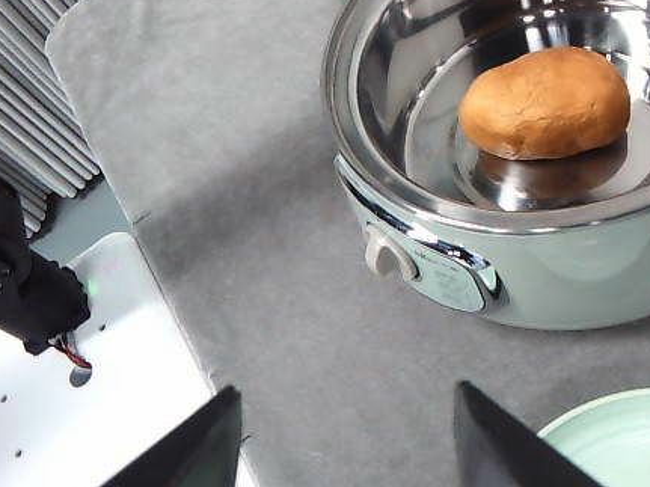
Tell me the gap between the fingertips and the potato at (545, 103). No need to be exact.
29 centimeters
